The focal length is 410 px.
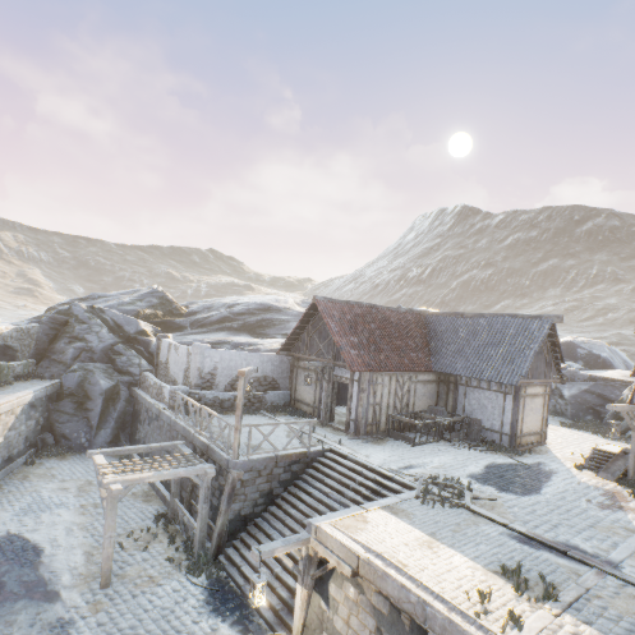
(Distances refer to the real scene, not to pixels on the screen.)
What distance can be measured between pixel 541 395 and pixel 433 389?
4.87 metres

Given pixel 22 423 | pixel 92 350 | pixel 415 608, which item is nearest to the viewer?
pixel 415 608

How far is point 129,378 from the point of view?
80.9 feet

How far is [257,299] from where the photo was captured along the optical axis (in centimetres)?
3964

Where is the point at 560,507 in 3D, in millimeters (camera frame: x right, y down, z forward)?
(7175, 5656, 11588)

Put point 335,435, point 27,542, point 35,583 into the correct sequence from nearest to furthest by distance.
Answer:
point 35,583, point 27,542, point 335,435

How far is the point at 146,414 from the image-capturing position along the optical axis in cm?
2201

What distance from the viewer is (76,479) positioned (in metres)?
18.7

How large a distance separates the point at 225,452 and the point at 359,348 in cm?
729

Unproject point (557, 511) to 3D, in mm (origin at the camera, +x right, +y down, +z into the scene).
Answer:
(6925, 5627, 11302)

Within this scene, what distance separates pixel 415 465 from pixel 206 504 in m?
7.28

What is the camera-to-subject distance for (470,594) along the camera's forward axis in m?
7.34

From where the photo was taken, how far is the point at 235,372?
2110 cm

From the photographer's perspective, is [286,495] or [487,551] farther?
[286,495]

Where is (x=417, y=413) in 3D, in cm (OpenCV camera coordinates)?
(468, 454, 1873)

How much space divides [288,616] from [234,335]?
24.2 meters

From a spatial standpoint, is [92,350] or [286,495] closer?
[286,495]

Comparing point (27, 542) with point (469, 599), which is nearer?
point (469, 599)

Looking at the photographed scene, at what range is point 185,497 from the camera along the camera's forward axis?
15868 millimetres

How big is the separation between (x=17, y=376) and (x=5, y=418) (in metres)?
6.50

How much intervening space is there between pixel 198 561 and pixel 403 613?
798cm

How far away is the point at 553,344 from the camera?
18680 millimetres

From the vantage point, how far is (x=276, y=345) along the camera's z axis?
26377mm
